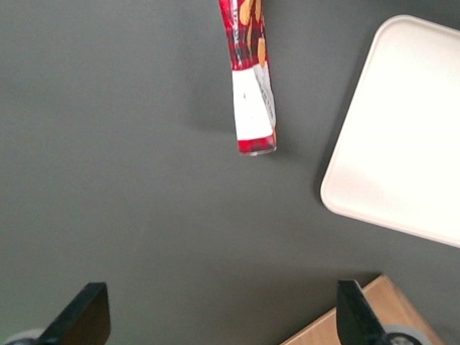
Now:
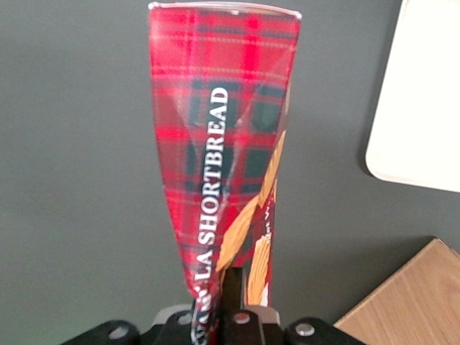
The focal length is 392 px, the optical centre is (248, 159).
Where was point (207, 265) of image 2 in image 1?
moved
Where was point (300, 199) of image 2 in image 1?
[250, 221]
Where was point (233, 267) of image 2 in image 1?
moved
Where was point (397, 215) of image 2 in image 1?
[346, 248]
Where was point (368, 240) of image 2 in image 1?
[315, 270]
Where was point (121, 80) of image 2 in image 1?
[73, 76]
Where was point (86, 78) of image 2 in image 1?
[35, 69]
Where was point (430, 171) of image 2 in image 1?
[384, 209]
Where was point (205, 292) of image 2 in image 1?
moved
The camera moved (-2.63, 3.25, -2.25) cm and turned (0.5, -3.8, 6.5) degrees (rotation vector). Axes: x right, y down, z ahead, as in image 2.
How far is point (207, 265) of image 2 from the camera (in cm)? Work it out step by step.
Match in image 1: it moved, so can't triangulate
Depth ≈ 10.3 cm
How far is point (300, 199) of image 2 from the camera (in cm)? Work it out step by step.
Match in image 1: (250, 221)
Lens distortion: small
Without the rotation = (250, 221) rotated by (-0.5, 3.8, -6.5) degrees = (283, 223)
Parallax in y = 223 − 199 = 24 px
Pixels from centre = 223 − 159 = 64 px
Depth = (focal length × move down − pixels from centre × move ahead) / parallax = (392 × 3.25 − 64 × (-2.25)) / 24 = (1274 − (-144)) / 24 = 1418 / 24 = 59.1 cm
